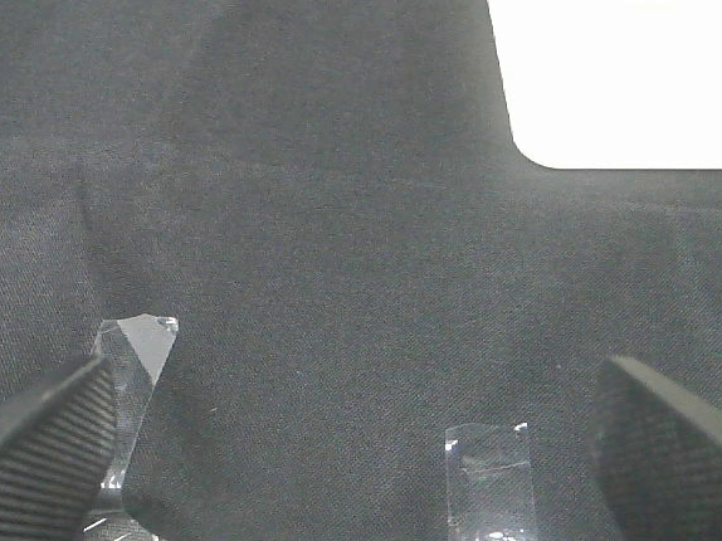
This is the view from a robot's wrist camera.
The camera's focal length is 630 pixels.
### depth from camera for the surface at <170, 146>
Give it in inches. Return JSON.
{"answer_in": 17.1}

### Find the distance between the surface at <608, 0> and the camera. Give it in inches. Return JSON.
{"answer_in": 19.6}

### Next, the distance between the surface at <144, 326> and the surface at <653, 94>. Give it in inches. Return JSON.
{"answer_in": 15.0}

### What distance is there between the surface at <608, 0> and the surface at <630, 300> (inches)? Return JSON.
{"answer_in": 10.4}

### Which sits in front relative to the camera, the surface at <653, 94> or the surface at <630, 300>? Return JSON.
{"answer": "surface at <630, 300>"}

